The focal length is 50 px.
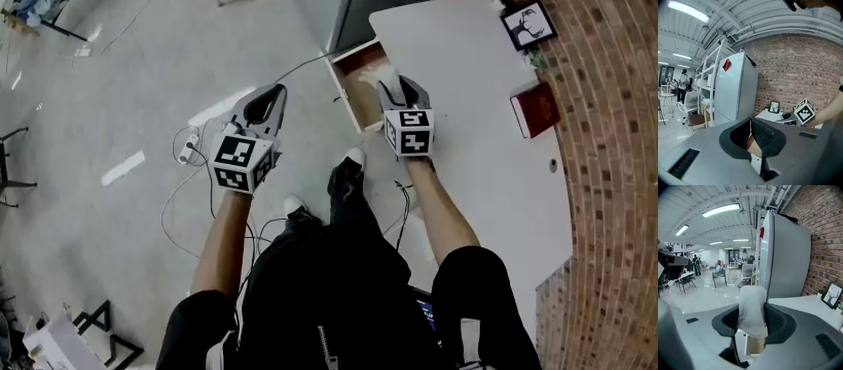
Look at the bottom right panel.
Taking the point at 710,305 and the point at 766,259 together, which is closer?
the point at 766,259

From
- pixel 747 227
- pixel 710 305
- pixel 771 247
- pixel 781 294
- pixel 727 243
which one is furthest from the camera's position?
pixel 727 243

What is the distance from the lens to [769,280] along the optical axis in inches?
20.26

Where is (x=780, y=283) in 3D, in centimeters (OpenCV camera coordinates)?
(31.1, 6.6, 51.9)

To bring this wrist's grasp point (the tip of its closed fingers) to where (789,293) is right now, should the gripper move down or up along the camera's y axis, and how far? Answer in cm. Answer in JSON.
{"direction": "down", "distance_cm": 13.7}

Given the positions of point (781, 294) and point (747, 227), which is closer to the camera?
point (781, 294)

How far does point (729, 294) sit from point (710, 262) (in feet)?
13.438

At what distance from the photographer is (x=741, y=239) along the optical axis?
3435 millimetres

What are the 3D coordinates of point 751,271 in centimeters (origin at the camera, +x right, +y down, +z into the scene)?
(4.2, -18.7, 182.2)

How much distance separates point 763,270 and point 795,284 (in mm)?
422

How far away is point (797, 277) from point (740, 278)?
1663mm

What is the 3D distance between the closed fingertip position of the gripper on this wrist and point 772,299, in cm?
34.0

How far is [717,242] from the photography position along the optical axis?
355.2 cm

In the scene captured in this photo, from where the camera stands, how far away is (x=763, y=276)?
2.010ft

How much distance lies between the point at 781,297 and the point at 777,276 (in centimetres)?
28.4

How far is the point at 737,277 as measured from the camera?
322.9 centimetres

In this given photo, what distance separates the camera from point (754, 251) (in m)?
3.797

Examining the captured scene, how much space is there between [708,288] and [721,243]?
12.016 ft

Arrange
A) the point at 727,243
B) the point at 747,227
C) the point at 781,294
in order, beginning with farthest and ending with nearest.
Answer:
the point at 727,243
the point at 747,227
the point at 781,294

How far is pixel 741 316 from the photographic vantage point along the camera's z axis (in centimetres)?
8.1

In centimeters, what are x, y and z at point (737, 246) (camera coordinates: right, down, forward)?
(-100.9, -231.8, 377.0)

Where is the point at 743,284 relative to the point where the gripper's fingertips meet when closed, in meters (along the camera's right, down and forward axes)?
(-0.175, 0.124, 1.254)

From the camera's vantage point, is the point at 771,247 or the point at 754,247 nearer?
the point at 771,247

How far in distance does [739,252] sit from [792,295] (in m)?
4.167

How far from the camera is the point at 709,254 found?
3.906m

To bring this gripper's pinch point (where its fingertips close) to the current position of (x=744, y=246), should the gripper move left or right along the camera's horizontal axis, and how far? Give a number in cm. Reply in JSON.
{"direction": "left", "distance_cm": 48.4}

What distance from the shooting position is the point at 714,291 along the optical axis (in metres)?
1.760
